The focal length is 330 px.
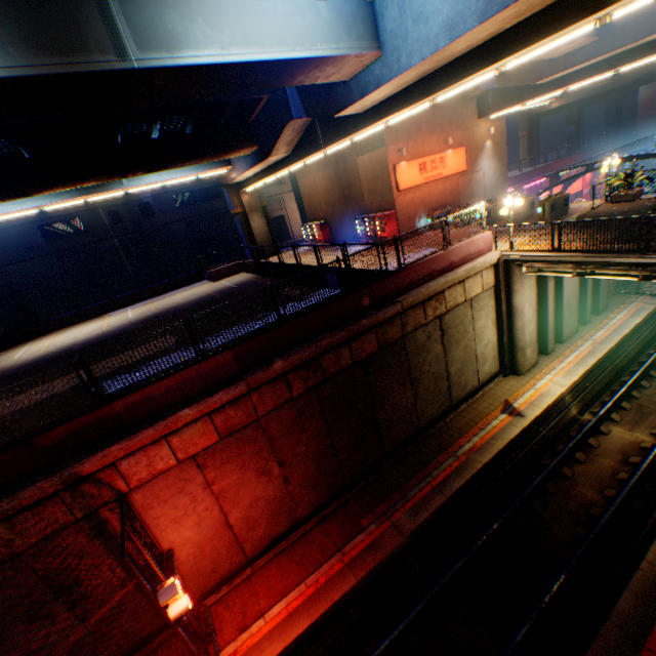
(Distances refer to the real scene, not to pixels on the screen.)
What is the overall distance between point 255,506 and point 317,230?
77.9 ft

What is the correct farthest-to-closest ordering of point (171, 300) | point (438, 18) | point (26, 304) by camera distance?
1. point (26, 304)
2. point (171, 300)
3. point (438, 18)

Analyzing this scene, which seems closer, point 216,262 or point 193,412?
point 193,412

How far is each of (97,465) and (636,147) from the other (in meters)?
45.0

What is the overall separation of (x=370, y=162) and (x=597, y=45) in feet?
39.7

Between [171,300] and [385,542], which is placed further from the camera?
[171,300]

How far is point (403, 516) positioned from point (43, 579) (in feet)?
32.4

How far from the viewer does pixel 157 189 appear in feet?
115

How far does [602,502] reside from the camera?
11.0m

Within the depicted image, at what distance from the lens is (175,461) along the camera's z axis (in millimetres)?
8844

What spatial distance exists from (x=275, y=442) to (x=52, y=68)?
34.0ft

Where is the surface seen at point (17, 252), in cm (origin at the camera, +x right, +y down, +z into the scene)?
(-2874, -698, 3041)

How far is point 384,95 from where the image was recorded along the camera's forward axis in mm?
11875

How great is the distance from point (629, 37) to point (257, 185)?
22.6m

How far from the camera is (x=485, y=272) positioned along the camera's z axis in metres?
14.2

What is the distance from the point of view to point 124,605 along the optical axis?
892 cm

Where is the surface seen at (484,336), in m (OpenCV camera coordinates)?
(7.27, 0.41, 15.25)

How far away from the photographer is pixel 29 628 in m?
7.84

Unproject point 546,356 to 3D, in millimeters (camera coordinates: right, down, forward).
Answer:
(11353, 1462, 17016)

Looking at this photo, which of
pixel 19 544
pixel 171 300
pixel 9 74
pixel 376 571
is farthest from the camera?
pixel 171 300

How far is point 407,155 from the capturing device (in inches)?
824

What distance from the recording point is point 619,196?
16562mm

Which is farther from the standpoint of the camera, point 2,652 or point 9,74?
point 2,652
